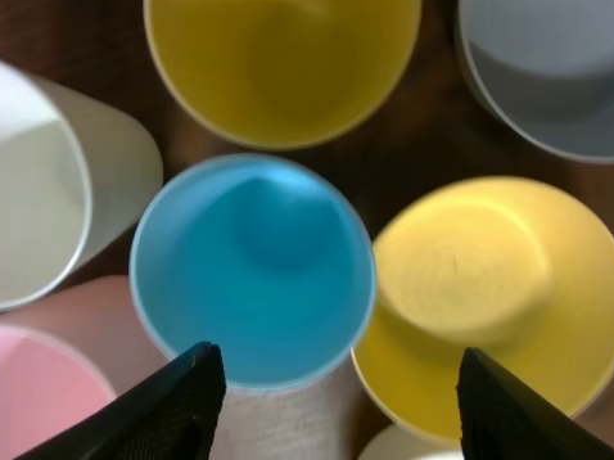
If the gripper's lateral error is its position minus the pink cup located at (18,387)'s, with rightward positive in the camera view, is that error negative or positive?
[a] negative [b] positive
[b]
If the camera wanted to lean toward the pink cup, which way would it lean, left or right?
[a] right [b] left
[b]
